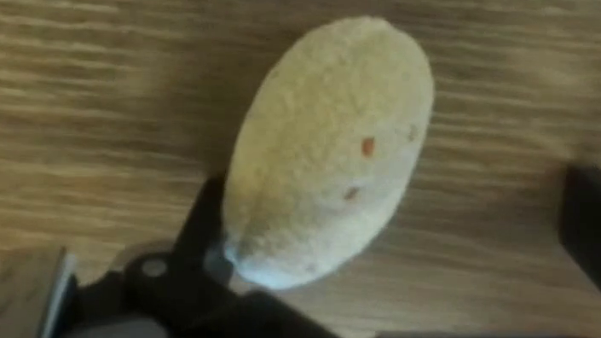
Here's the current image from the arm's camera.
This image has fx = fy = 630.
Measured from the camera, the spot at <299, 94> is 124 mm away.
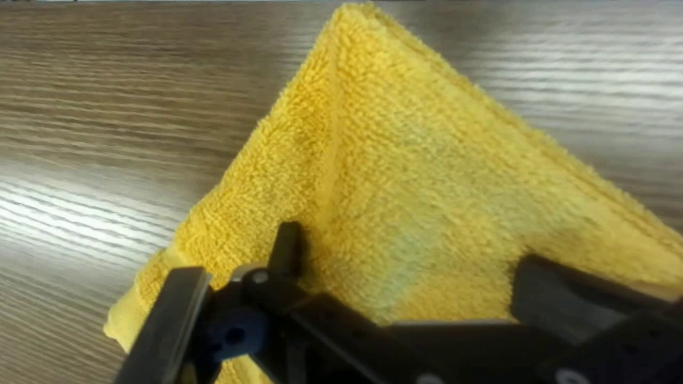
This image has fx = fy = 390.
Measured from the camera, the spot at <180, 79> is 194 mm away.
